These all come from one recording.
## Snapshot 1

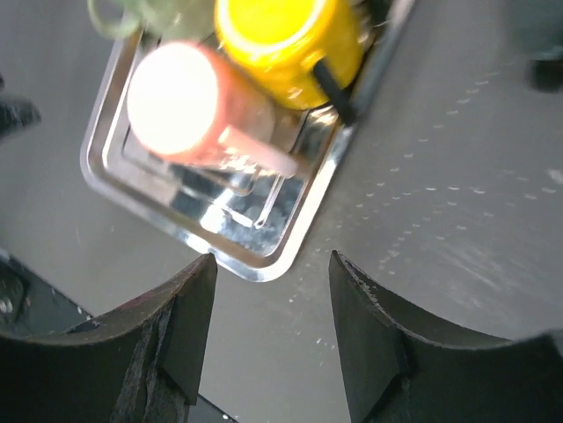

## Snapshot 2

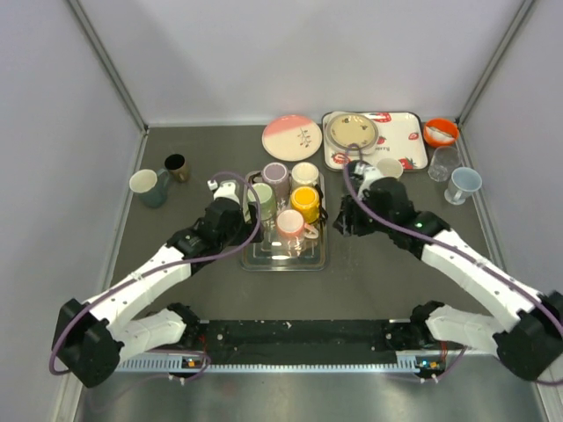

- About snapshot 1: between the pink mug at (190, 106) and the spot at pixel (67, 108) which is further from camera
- the spot at pixel (67, 108)
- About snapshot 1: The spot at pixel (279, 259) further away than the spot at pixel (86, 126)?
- nope
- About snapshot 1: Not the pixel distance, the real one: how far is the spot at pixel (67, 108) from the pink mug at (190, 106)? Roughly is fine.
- 24 cm
